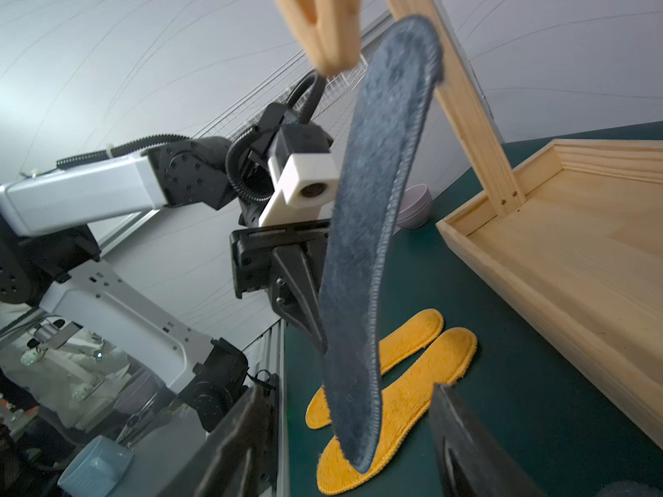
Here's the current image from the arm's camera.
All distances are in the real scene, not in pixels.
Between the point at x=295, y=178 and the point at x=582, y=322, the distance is 30.1 centimetres.
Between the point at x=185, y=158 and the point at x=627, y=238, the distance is 48.1 centimetres.
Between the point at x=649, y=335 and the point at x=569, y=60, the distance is 47.8 centimetres.
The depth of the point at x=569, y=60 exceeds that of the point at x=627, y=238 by 17.3 centimetres.
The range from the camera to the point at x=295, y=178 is 17.5 centimetres.
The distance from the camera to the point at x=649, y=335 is 22.2 centimetres.
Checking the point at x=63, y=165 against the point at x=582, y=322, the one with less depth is the point at x=582, y=322.
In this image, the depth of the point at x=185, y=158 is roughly 28.1 centimetres.
